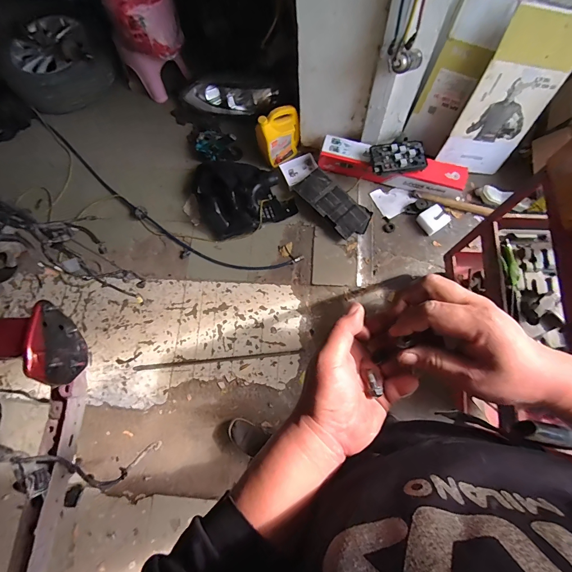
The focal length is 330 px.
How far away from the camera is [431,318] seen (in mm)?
304

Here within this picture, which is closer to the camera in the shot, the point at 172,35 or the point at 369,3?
the point at 369,3

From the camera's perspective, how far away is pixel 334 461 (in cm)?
31.4

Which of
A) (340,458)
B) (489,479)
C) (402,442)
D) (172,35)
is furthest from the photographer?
(172,35)

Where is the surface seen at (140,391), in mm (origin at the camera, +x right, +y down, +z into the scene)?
(-631, 458, 1438)

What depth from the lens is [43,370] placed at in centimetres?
55.6

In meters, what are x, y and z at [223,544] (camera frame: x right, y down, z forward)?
(-0.052, 0.213, 0.273)

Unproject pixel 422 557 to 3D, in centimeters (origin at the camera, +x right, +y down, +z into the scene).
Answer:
(7.7, 15.4, 18.8)

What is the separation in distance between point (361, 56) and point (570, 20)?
0.693 metres

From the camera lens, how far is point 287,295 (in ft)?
4.993

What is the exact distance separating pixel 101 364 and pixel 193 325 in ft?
1.418

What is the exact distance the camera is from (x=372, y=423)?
33.0 cm

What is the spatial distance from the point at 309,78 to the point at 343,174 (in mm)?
462

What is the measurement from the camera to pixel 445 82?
54.97 inches

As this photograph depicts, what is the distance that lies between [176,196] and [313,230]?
723mm

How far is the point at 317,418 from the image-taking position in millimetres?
306

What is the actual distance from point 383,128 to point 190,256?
3.515 feet

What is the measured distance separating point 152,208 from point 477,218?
5.234 feet

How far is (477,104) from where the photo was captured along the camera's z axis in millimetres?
1344

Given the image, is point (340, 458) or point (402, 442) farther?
point (402, 442)

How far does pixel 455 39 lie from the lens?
4.244 ft

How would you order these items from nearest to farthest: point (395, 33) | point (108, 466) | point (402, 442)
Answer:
point (402, 442) → point (395, 33) → point (108, 466)
